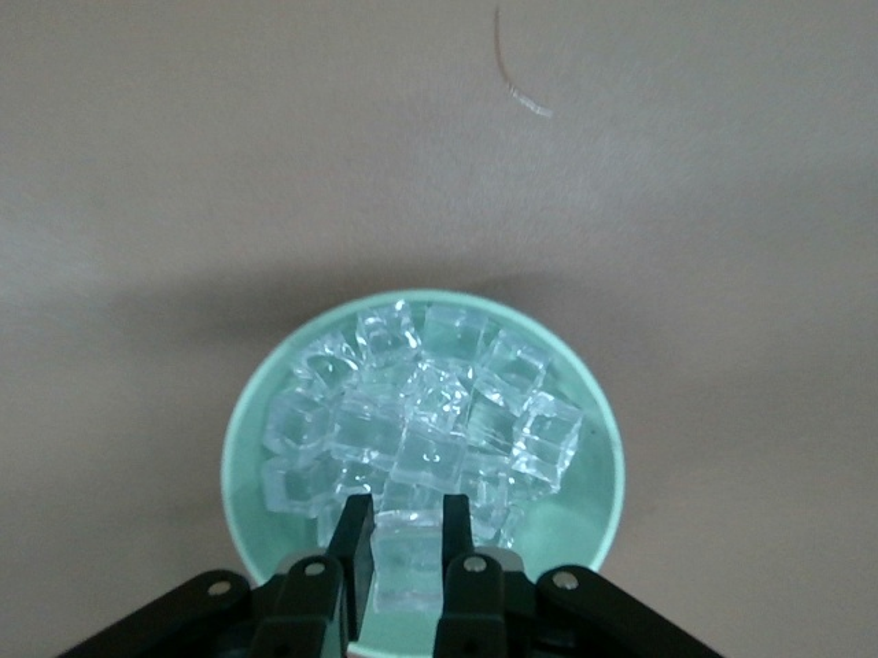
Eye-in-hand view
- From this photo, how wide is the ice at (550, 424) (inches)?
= 0.9
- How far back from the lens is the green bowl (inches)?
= 7.5
